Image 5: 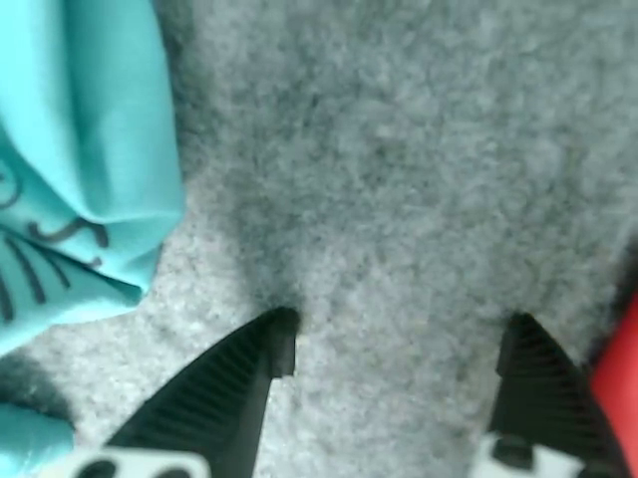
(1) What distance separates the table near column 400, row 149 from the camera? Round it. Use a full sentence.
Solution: Measured from the camera, the table near column 400, row 149 is 4 in away.
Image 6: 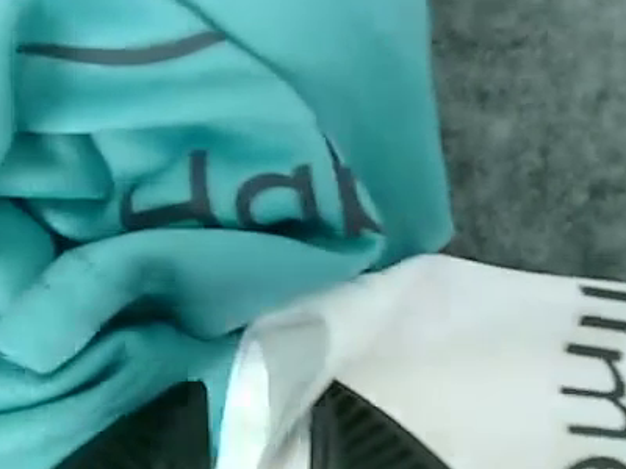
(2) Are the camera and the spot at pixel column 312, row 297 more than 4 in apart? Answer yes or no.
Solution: Yes.
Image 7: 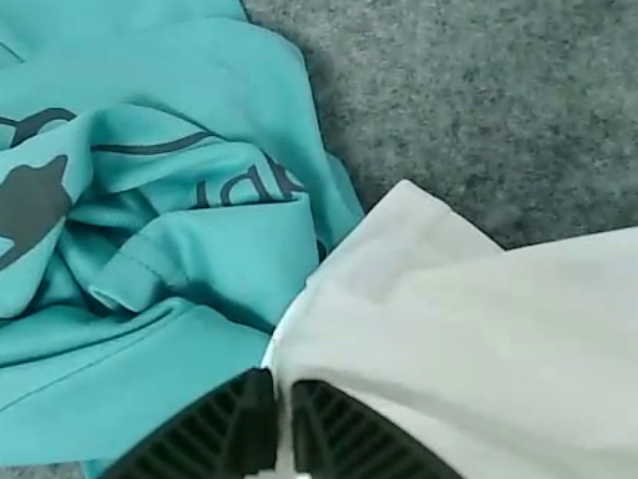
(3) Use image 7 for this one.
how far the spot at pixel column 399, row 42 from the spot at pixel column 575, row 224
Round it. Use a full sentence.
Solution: Between the spot at pixel column 399, row 42 and the spot at pixel column 575, row 224, the distance is 3 in.
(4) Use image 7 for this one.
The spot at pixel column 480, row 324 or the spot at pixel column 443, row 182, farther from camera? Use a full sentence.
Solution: Between the spot at pixel column 480, row 324 and the spot at pixel column 443, row 182, the more distant from the lens is the spot at pixel column 443, row 182.
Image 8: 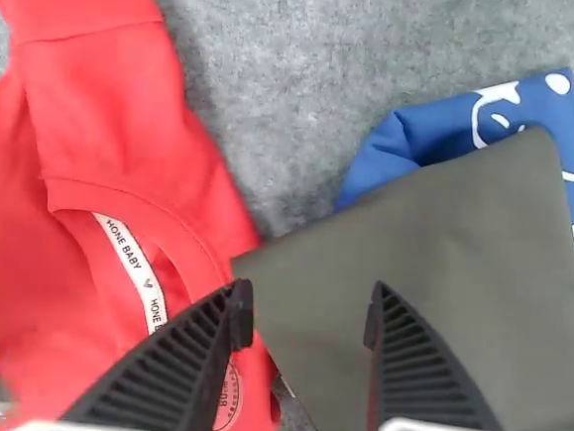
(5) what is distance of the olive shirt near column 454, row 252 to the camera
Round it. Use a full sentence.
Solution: The camera sees the olive shirt near column 454, row 252 at a depth of 8 in.
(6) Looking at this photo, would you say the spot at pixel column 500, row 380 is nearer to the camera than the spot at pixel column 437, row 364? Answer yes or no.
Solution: No.
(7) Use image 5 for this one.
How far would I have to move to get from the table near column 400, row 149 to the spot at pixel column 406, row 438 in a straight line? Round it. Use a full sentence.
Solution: Going straight from the table near column 400, row 149 to the spot at pixel column 406, row 438 covers 4 in.
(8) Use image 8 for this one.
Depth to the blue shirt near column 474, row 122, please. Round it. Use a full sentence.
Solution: Measured from the camera, the blue shirt near column 474, row 122 is 8 in away.
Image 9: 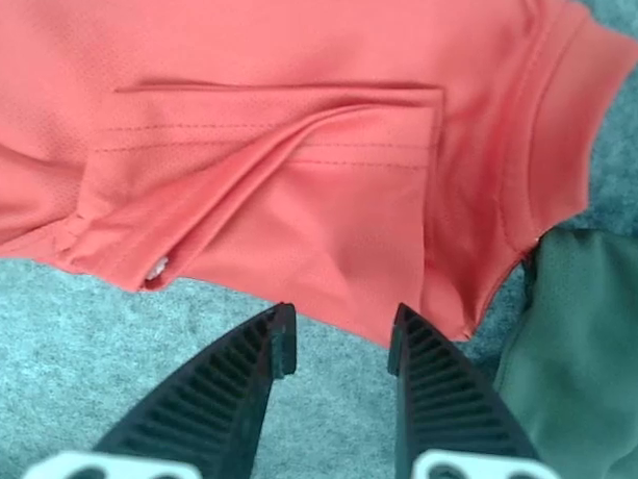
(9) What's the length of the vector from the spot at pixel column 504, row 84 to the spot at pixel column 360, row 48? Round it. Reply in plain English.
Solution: Straight-line distance, the spot at pixel column 504, row 84 to the spot at pixel column 360, row 48: 2 in.
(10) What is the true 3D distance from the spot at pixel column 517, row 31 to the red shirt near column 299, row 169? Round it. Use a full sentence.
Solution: The distance from the spot at pixel column 517, row 31 to the red shirt near column 299, row 169 is 3 in.
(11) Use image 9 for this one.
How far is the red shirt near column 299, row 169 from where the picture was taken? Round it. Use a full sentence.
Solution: From the lens, the red shirt near column 299, row 169 is about 7 in away.
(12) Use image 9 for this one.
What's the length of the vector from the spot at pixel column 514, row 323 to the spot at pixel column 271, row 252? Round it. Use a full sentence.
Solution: The spot at pixel column 514, row 323 and the spot at pixel column 271, row 252 sit about 4 in from each other.
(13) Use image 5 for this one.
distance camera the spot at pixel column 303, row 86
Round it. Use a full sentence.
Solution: The spot at pixel column 303, row 86 is at a depth of 3 in.
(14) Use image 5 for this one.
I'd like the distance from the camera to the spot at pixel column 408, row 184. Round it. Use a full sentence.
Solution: From where the picture was taken, the spot at pixel column 408, row 184 is about 4 in away.
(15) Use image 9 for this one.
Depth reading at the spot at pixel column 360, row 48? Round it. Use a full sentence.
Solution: Measured from the camera, the spot at pixel column 360, row 48 is 6 in away.
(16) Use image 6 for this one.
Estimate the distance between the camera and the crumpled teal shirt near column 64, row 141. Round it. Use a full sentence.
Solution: The distance between the camera and the crumpled teal shirt near column 64, row 141 comes out to 5 in.
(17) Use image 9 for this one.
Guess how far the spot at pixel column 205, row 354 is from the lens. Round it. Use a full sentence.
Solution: The spot at pixel column 205, row 354 sits 4 in from the camera.
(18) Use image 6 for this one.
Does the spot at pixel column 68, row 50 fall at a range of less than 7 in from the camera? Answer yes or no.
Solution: Yes.
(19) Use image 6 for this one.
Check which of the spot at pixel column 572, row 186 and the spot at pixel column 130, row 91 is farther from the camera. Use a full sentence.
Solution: Given the spot at pixel column 572, row 186 and the spot at pixel column 130, row 91, the farther one from the lens is the spot at pixel column 572, row 186.
